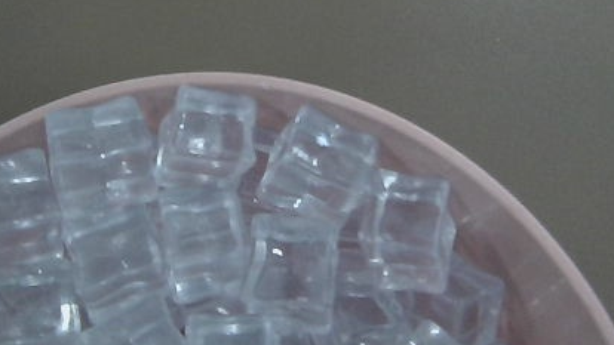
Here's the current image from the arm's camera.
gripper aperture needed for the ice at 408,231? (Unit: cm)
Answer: around 2.3 cm
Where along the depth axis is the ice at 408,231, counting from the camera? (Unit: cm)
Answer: around 17.3 cm
